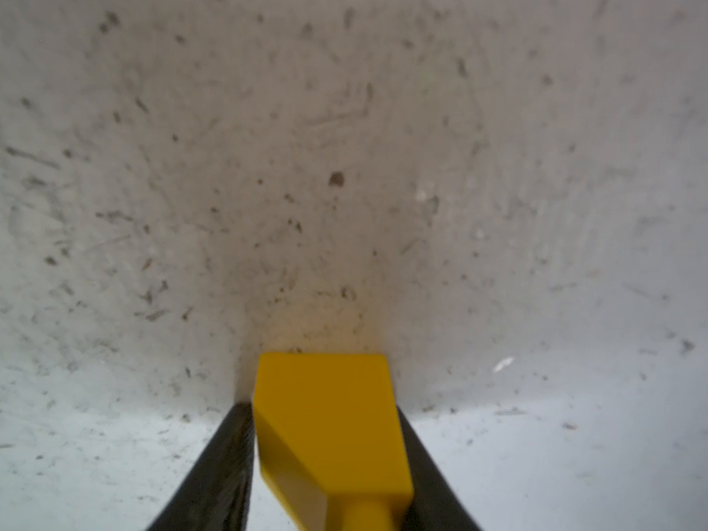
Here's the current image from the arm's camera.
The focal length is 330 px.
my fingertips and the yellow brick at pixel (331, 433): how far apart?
That's about 3 cm.
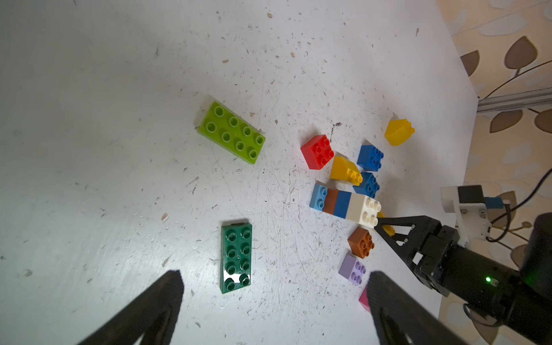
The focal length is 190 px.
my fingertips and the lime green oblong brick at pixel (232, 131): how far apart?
That's about 14 cm.
